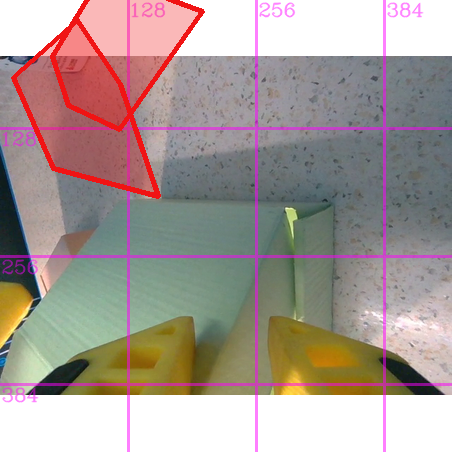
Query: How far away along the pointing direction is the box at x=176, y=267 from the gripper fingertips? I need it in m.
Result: About 0.038 m
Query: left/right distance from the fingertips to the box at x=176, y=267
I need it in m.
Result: 0.025 m to the left
